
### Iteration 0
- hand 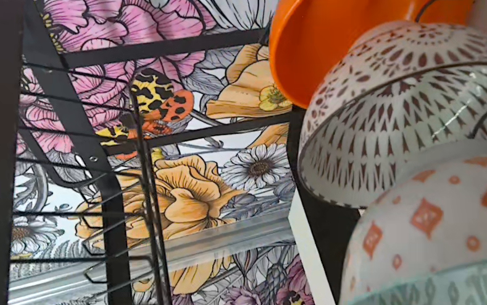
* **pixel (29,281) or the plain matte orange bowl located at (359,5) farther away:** pixel (29,281)

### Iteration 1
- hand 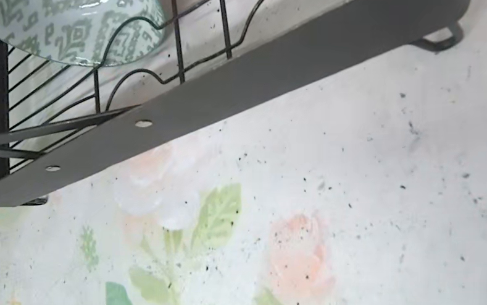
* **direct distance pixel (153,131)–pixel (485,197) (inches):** 7.0

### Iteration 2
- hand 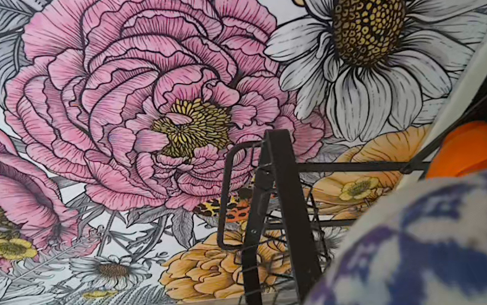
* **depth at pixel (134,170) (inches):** 21.3
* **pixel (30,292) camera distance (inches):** 28.9
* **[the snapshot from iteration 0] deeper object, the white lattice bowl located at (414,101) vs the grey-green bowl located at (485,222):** white lattice bowl

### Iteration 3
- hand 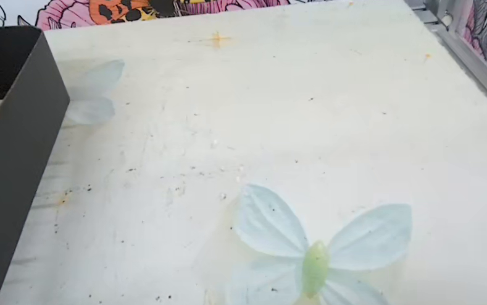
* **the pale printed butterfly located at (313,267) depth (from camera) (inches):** 8.7
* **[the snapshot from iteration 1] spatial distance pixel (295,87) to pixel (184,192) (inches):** 4.3
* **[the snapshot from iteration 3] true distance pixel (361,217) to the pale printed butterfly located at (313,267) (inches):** 1.7
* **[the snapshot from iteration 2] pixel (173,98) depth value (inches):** 17.9
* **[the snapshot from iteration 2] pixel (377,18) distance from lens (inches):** 15.9
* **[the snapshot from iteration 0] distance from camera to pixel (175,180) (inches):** 24.2
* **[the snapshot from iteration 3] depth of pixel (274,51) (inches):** 14.6
